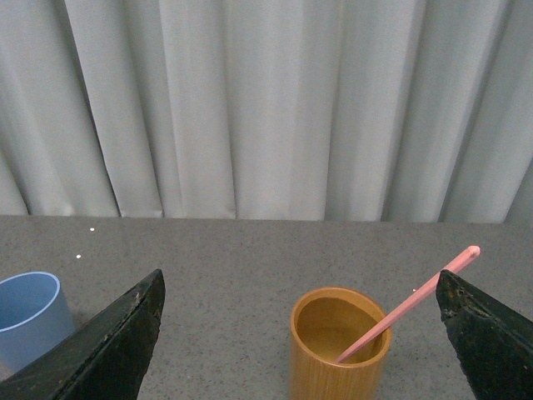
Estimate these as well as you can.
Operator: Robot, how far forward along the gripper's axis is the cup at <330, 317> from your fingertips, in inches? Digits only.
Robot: 5.8
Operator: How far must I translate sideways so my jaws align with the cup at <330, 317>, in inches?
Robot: 2.1 to the right
